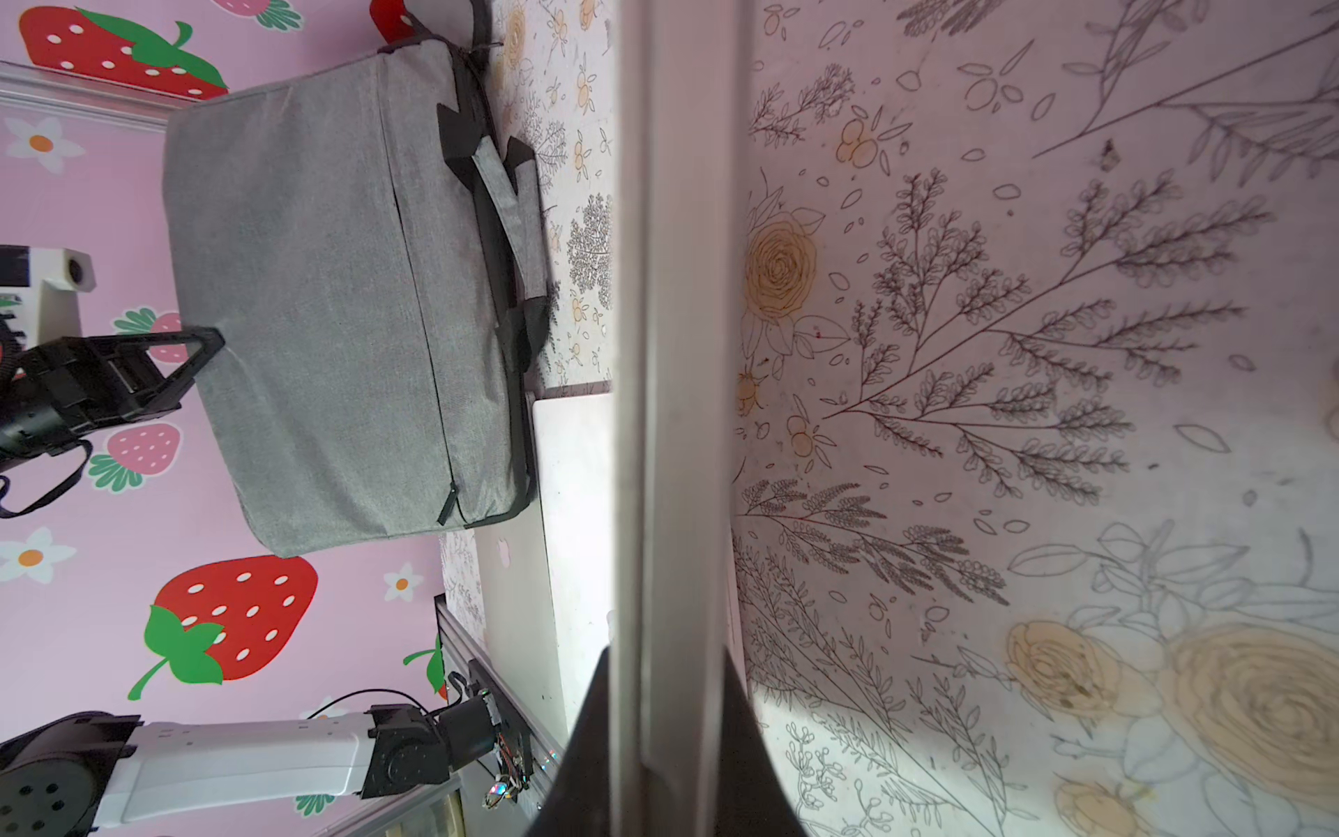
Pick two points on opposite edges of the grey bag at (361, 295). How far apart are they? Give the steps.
Physical size ≈ 30.5 cm
Opposite edges: (190, 324), (546, 266)
Apparent size = √((546 - 190)² + (324 - 266)²) = 361 px
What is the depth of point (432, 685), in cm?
85.2
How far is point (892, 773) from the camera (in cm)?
18.8
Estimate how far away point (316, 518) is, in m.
0.43
